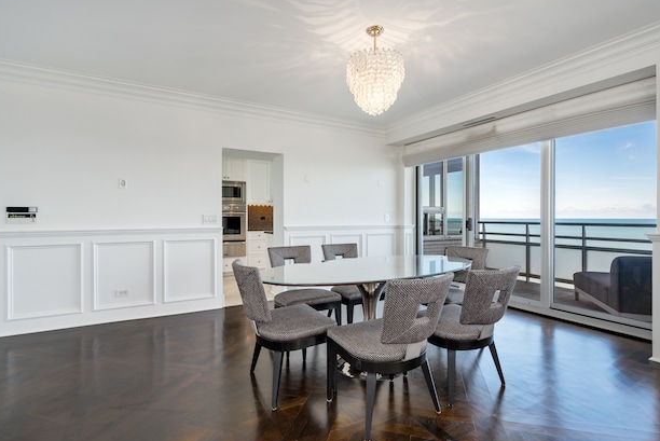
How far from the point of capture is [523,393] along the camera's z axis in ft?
7.23

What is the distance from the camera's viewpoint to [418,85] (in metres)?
3.79

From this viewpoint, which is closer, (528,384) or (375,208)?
(528,384)

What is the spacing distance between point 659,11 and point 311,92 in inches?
118

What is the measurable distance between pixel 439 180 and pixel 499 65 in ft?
7.96

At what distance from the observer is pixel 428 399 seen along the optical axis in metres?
2.15

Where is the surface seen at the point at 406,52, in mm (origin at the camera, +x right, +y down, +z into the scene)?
(666, -1470, 3007)

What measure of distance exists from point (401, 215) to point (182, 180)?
11.1 ft

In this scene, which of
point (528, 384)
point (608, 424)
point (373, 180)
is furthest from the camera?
point (373, 180)

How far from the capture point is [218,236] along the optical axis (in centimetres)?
433

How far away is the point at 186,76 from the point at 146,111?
757 mm

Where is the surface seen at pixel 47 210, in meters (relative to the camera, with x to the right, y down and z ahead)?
(-2.85, -0.10, 3.51)

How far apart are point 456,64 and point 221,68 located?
2259 mm

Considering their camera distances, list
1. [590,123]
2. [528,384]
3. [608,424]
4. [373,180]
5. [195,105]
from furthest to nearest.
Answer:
[373,180] > [195,105] > [590,123] > [528,384] > [608,424]

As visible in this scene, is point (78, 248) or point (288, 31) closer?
point (288, 31)

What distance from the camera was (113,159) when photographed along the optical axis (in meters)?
3.80

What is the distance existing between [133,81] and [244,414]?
353cm

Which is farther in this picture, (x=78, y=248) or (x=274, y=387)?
(x=78, y=248)

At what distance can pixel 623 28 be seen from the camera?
2.65 m

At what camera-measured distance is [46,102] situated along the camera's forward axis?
3511 mm

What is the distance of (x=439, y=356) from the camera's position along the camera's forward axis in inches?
111

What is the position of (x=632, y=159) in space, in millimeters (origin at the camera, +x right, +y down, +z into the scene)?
(2906, -590, 3284)

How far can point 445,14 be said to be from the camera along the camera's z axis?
2445 millimetres
